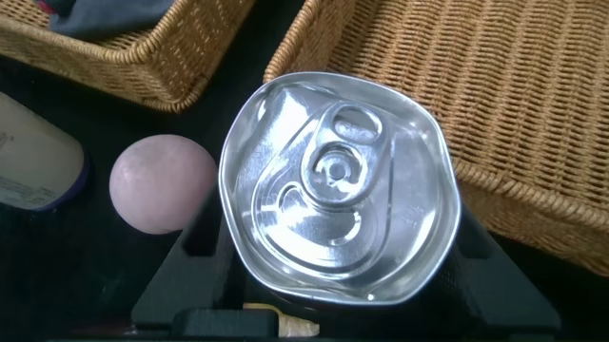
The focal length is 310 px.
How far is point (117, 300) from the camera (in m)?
0.21
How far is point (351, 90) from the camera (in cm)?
9.9
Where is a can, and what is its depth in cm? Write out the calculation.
Location: (341, 202)
Edges: (220, 168), (460, 210)
Span in pixels = √((460 - 220)² + (210 - 168)²) = 244 px
Physical span ≈ 7.1 cm
Depth = focal length × physical span / span in pixels = 310 × 7.1 / 244 = 9.0 cm
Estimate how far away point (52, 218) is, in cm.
23.6
